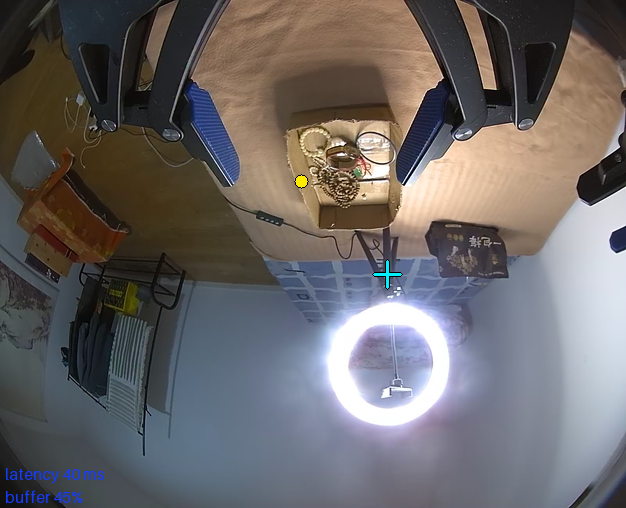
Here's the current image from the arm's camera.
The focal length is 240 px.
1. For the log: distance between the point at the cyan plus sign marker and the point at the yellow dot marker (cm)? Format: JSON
{"result_cm": 28.5}
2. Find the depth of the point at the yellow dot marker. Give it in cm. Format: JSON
{"result_cm": 42.6}
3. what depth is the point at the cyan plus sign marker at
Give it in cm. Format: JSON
{"result_cm": 53.6}
